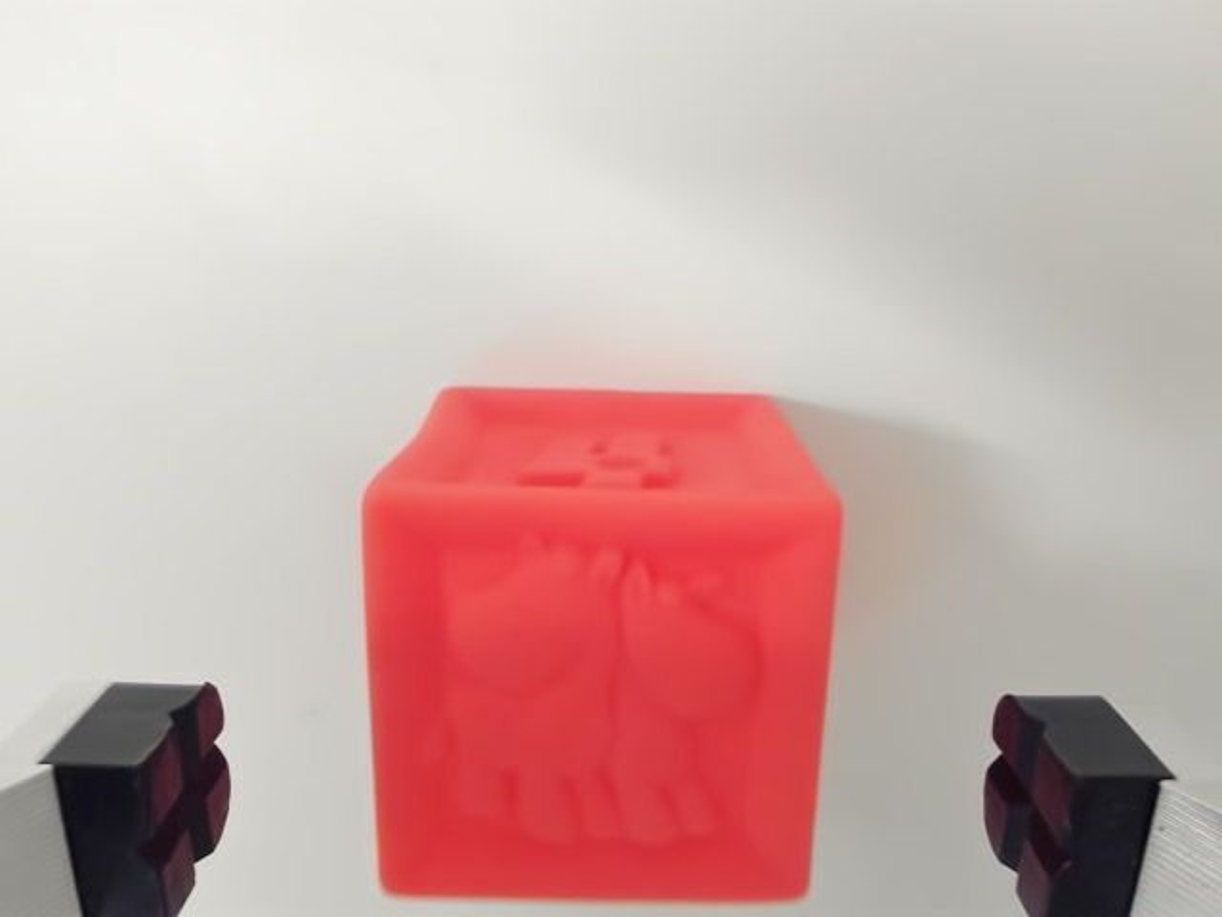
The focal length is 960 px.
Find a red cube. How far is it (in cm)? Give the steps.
Location: (600, 568)
Endpoints: (368, 641), (828, 649)
Size in pixels = sqrt((828 - 368)^2 + (649 - 641)^2) = 460 px
Real size ≈ 5.3 cm
Distance = focal length * real size / size in pixels = 960 * 5.3 / 460 = 11.1 cm
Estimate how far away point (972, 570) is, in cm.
16.3
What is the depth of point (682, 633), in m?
0.111
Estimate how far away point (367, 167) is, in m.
0.144
